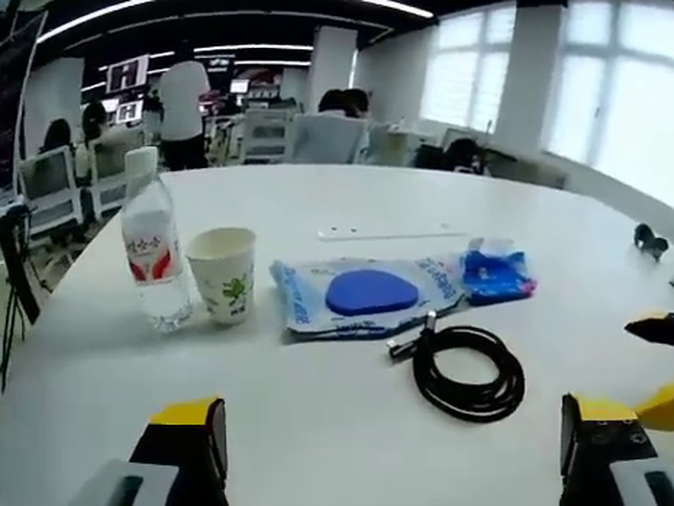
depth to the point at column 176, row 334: 280 mm
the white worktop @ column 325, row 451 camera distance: 185 mm
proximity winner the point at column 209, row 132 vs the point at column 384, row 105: the point at column 209, row 132
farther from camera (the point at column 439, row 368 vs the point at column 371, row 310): the point at column 371, row 310
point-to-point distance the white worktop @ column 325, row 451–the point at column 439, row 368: 134 mm
